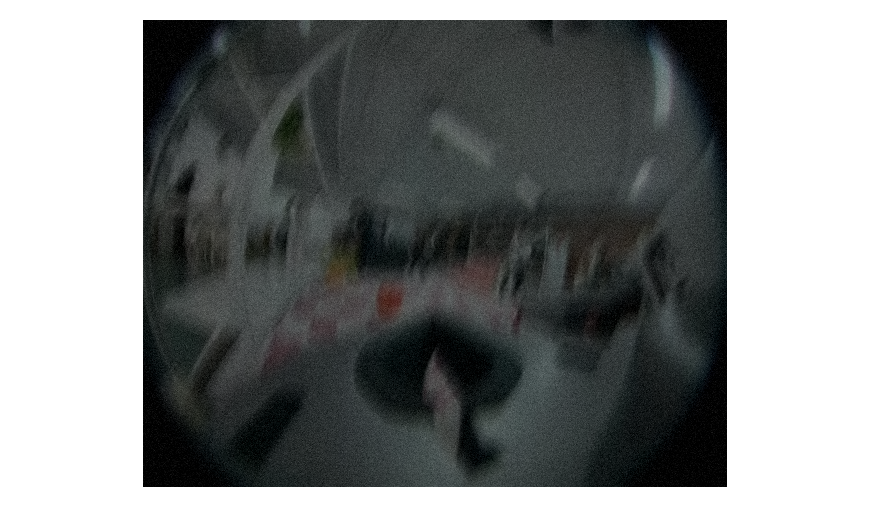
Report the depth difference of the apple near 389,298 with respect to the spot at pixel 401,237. -5.19 m
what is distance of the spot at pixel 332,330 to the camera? 0.24 m
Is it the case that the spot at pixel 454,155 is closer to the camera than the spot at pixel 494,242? yes
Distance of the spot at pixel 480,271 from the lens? 2.30 m
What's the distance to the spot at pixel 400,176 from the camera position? 3.61 m
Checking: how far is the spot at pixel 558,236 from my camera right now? 3.53 m
